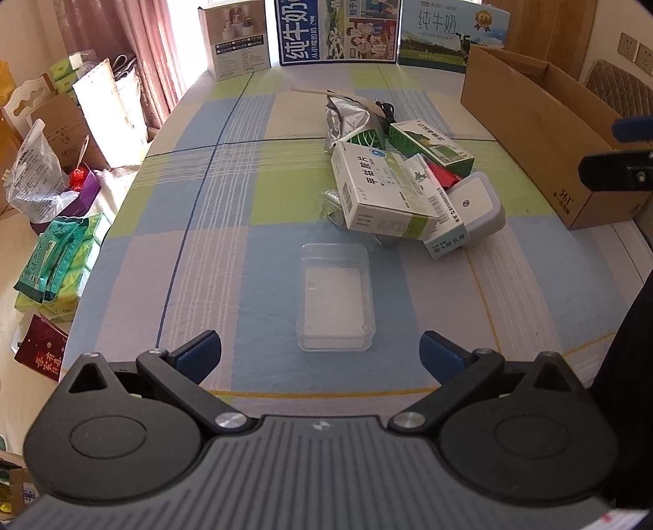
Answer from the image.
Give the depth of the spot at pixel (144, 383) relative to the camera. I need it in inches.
3.3 in from the camera.

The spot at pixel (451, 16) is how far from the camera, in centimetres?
Looks like 48.1 cm.

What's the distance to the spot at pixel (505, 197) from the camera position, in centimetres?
33.2 cm.

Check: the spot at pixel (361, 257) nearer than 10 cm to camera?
Nope

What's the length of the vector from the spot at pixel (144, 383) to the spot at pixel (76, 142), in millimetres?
Approximately 1196 mm.

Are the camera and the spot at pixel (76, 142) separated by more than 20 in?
Yep

